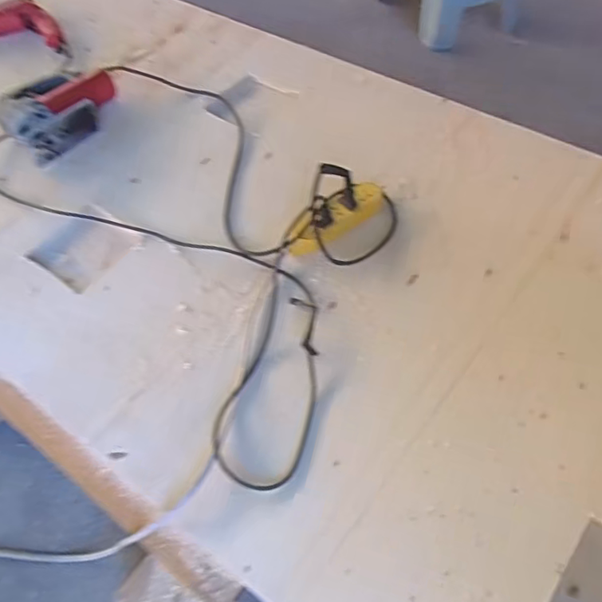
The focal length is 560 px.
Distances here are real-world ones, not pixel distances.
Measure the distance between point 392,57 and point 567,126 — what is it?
51.4 centimetres

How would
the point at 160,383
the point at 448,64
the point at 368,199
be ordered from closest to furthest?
the point at 160,383
the point at 368,199
the point at 448,64

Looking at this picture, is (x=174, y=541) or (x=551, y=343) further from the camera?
(x=551, y=343)

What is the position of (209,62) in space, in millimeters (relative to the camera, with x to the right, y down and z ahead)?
(-207, -538, 1247)

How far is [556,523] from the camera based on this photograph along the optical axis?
27.57 inches

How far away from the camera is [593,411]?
78.3 centimetres

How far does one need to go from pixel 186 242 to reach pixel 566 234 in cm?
63.2

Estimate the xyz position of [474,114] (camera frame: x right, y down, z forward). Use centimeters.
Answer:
(34.0, -36.6, 110.8)

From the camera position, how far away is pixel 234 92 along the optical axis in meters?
1.203

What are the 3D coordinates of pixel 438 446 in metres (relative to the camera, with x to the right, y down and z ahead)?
(0.180, 0.191, 0.753)

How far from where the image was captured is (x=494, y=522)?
2.295 feet

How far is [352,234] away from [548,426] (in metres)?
0.405

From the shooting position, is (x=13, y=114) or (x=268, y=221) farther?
(x=13, y=114)

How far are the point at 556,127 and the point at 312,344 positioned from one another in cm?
114.4

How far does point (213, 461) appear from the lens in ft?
2.397

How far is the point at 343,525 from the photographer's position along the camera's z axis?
70.0cm

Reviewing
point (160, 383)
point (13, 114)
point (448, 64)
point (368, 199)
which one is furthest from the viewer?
point (448, 64)

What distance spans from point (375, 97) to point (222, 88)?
1.108 ft

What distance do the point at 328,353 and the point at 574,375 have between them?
0.347 meters

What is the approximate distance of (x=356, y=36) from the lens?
5.171 feet

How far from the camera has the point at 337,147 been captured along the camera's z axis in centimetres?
106.2

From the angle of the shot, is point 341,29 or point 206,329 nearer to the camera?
point 206,329

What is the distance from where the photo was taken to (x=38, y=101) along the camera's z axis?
1064mm
